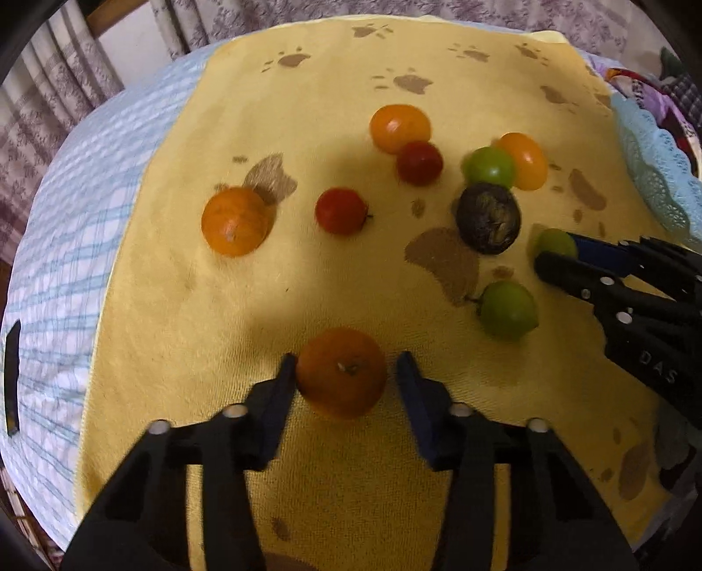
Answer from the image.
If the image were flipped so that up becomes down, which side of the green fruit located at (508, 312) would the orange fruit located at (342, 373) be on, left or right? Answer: left
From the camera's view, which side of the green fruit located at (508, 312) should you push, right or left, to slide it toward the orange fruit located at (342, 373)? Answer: right
